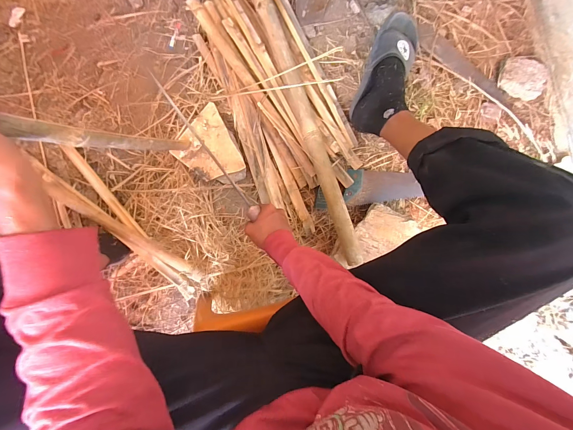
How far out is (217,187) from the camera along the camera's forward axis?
0.659 meters

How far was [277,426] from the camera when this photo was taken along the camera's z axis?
290 mm

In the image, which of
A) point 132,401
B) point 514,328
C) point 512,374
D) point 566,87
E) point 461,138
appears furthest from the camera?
point 514,328

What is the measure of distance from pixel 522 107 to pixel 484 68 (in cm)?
15.1

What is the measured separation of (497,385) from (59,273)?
1.209 ft

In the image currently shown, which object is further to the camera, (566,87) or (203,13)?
(566,87)

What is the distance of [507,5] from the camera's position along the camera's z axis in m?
0.687

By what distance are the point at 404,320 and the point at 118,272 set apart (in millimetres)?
656

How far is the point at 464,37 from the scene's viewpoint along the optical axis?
2.260 feet

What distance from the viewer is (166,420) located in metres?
0.281

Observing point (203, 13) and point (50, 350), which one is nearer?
point (50, 350)

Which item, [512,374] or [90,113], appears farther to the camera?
[90,113]

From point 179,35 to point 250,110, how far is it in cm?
25.2

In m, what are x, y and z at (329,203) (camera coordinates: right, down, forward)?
(0.096, -0.025, 0.604)

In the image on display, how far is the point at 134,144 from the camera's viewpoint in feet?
1.393

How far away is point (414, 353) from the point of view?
0.278 m

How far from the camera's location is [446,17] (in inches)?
27.01

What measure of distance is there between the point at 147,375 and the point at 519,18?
106.8 cm

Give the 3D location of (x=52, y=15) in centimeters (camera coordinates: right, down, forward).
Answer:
(-54.9, -46.6, 63.1)

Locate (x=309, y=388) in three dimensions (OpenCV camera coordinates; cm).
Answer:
(2.7, 20.7, 32.1)

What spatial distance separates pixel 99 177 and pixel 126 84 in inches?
9.19

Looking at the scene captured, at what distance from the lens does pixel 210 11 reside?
0.597 meters

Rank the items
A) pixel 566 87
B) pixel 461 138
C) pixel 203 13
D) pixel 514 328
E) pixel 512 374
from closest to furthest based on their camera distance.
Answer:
pixel 512 374 → pixel 461 138 → pixel 203 13 → pixel 566 87 → pixel 514 328
